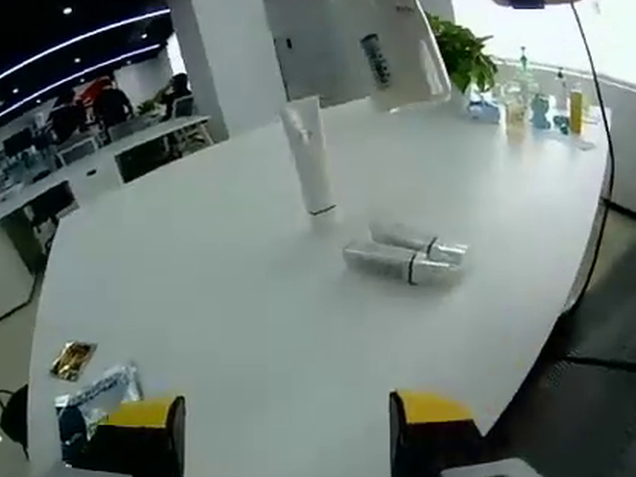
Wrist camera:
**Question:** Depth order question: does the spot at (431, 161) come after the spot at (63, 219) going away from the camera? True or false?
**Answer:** false

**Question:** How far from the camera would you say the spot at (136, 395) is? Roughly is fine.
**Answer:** 25 cm

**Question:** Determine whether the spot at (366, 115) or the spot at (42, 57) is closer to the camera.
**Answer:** the spot at (366, 115)

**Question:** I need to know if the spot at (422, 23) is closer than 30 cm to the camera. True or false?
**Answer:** true

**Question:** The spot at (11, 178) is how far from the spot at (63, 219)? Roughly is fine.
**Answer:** 459 cm

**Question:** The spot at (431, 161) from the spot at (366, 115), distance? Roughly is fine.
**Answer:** 56 cm

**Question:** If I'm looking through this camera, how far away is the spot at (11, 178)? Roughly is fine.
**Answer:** 320 cm

